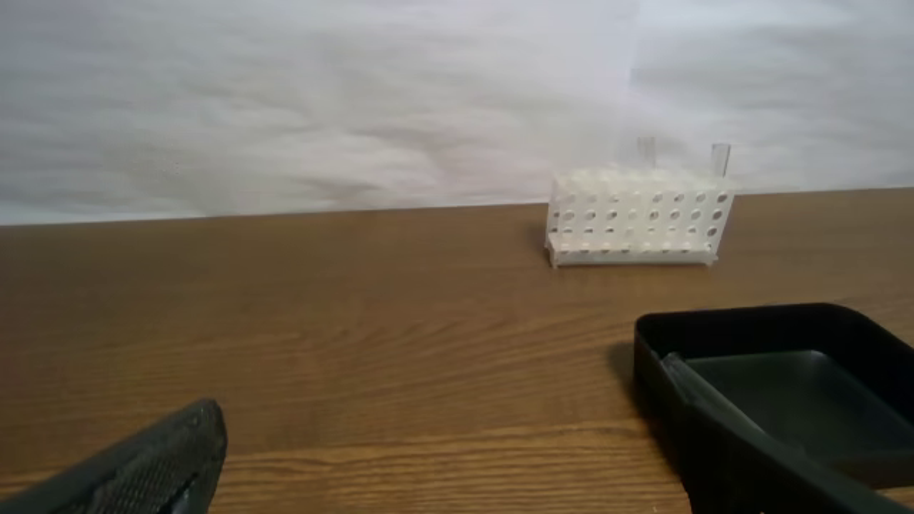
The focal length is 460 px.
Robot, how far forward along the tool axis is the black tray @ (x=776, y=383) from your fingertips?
205 mm
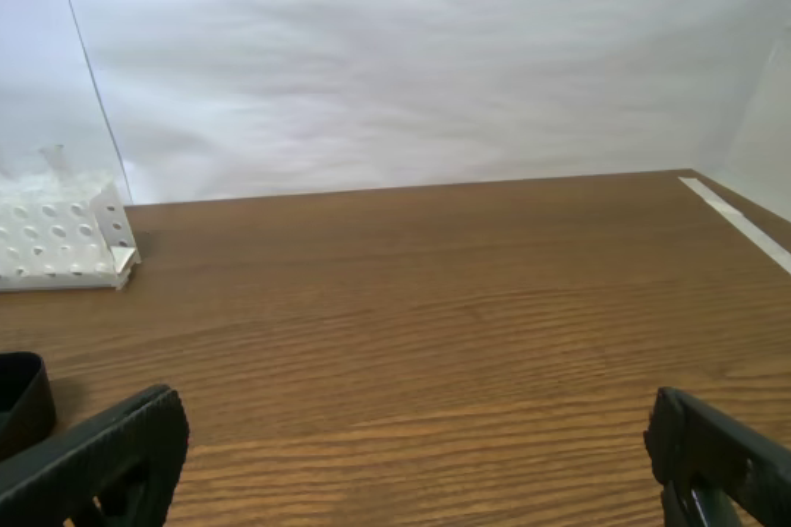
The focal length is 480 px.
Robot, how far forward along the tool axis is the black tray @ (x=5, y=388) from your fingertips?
124 mm
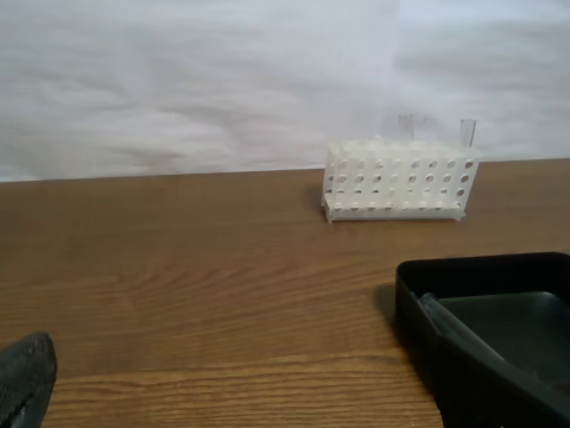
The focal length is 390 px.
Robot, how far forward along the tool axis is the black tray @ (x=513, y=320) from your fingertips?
203 mm
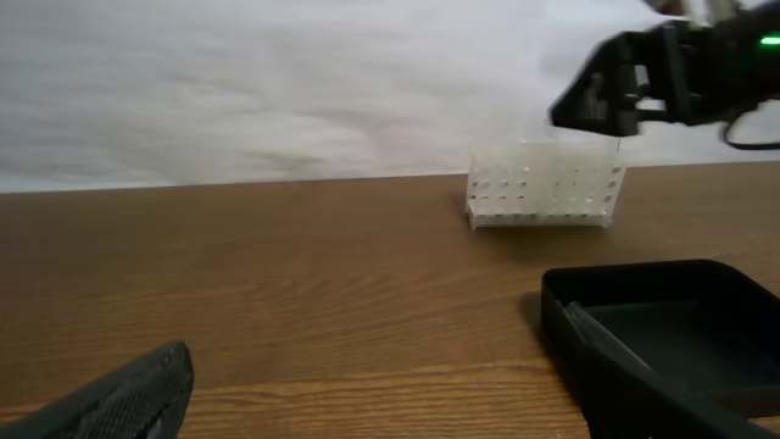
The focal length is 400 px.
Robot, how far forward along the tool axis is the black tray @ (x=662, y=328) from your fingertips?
204 mm
